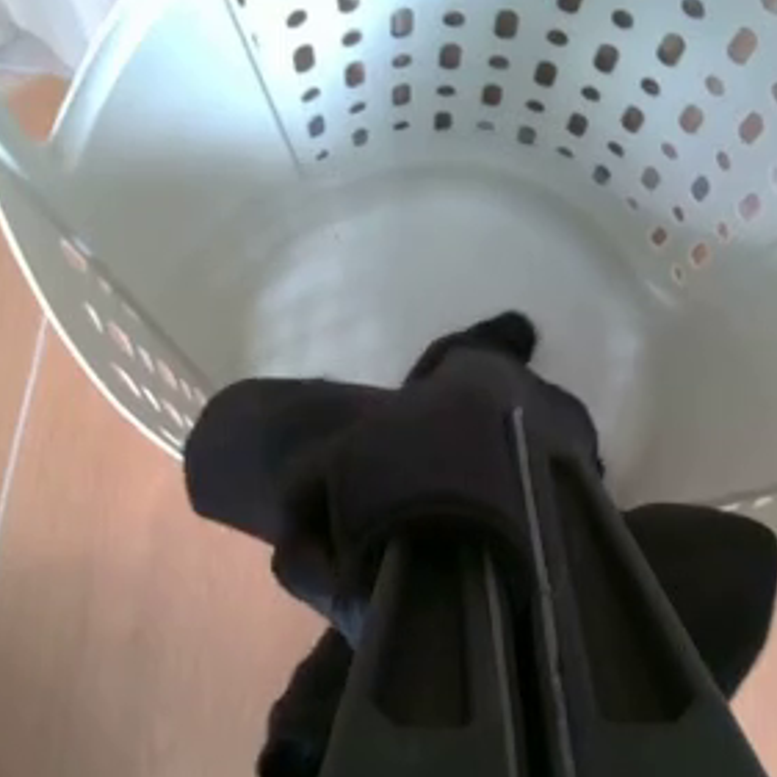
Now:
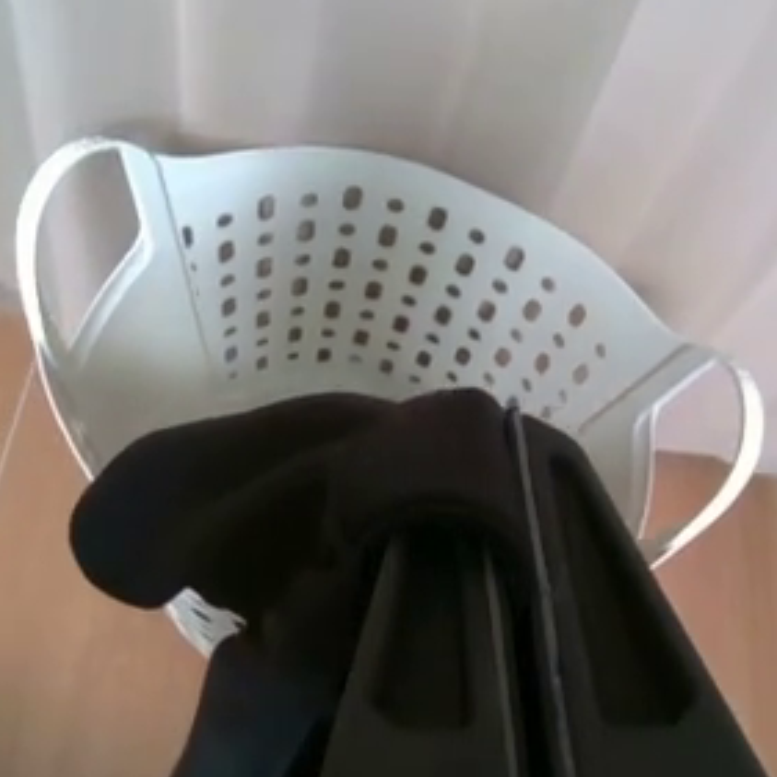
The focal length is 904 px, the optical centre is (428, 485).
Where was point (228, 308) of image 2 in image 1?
[302, 59]
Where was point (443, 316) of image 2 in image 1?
[607, 59]
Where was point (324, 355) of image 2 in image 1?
[443, 121]
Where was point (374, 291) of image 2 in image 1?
[508, 26]
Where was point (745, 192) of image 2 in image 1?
out of view
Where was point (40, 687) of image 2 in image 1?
[112, 545]
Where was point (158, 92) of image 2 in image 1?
out of view
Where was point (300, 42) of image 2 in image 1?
out of view
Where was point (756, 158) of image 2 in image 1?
out of view
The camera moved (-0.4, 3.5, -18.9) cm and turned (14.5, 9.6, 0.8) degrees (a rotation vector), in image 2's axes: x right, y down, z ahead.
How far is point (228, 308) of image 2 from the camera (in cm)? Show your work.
Same point in image 1: (302, 59)
Lens distortion: small
Without the rotation = (302, 59) rotated by (-14.5, -9.6, -0.8) degrees = (154, 307)
Parallax in x = 154 - 228 = -74 px
Pixels from centre = 154 - 428 = -274 px
Depth = (focal length * move right - pixels from centre * move ahead) / parallax = (904 * (-0.4) - (-274) * (-18.9)) / (-74) = (-361.6 - 5178.6) / (-74) = -5540.2 / (-74) = 74.9 cm
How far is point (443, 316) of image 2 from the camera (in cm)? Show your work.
Same point in image 1: (607, 59)
Lens distortion: small
Without the rotation = (607, 59) rotated by (-14.5, -9.6, -0.8) degrees = (441, 318)
Parallax in x = 441 - 443 = -2 px, too small to triangulate
Depth by eye: about 81.4 cm
